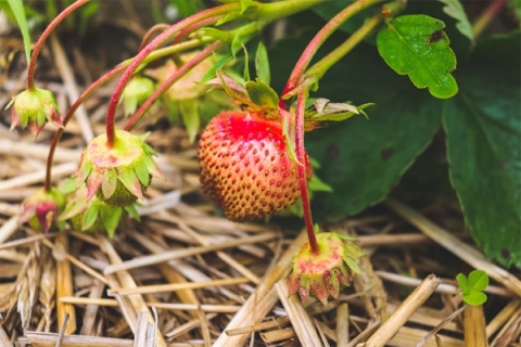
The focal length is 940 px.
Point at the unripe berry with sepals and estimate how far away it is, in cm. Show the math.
Location: (117, 168)
Edges: (76, 181), (154, 154)
Size in the image = √((154 − 76)² + (181 − 154)²) = 83 px
True size ≈ 2.2 cm
Depth = focal length × true size ÷ size in the image = 940 × 2.2 ÷ 83 = 24.9 cm
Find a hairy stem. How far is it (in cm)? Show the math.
Location: (304, 171)
Edges: (297, 95), (313, 252)
Size in the image = √((313 − 297)² + (252 − 95)²) = 158 px
True size ≈ 4.0 cm
Depth = focal length × true size ÷ size in the image = 940 × 4.0 ÷ 158 = 23.8 cm
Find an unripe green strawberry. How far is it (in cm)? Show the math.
Location: (248, 166)
Edges: (217, 115), (275, 211)
Size in the image = √((275 − 217)² + (211 − 115)²) = 112 px
True size ≈ 3.0 cm
Depth = focal length × true size ÷ size in the image = 940 × 3.0 ÷ 112 = 25.2 cm
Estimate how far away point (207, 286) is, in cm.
28.2
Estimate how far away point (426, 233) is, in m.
0.302
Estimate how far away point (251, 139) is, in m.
0.254
